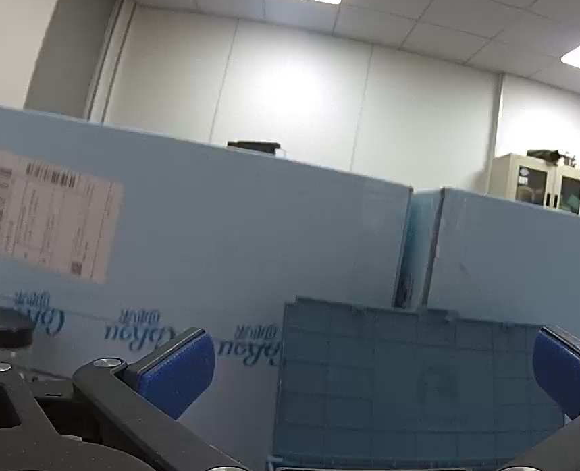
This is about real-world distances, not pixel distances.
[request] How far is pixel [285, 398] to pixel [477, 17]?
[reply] Around 352.6 cm.
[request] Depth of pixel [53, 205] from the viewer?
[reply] Depth: 34.0 cm.
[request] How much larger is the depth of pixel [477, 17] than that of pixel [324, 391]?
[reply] That's about 284.3 cm.
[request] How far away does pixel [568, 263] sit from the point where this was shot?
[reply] Somewhere near 36.8 cm.
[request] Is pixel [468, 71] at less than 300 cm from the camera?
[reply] no
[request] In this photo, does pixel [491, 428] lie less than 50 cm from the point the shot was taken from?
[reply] yes
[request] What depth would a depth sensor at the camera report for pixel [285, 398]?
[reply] It's about 28.3 cm away.
